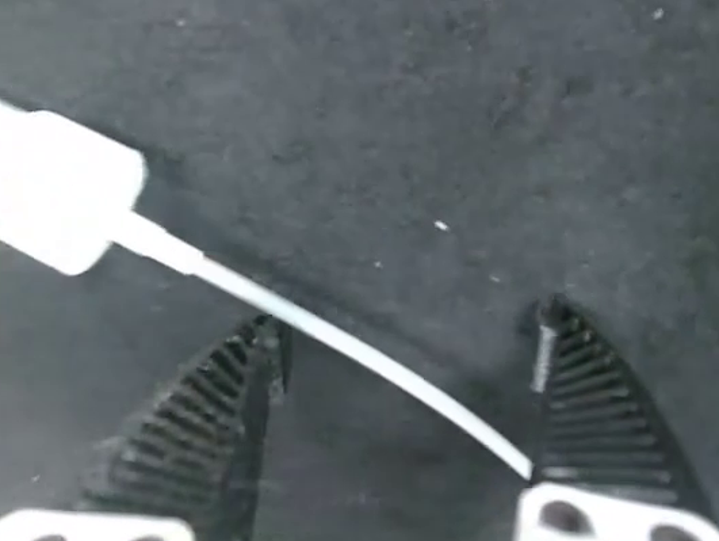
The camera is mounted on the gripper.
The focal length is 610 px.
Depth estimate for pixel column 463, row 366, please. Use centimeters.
13.5 centimeters
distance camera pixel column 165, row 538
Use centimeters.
7.5 centimeters
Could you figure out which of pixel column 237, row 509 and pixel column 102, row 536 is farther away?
pixel column 237, row 509
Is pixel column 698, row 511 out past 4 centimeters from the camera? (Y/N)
Y
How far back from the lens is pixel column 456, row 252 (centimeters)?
12.2 centimeters
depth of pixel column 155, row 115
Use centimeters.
11.3 centimeters
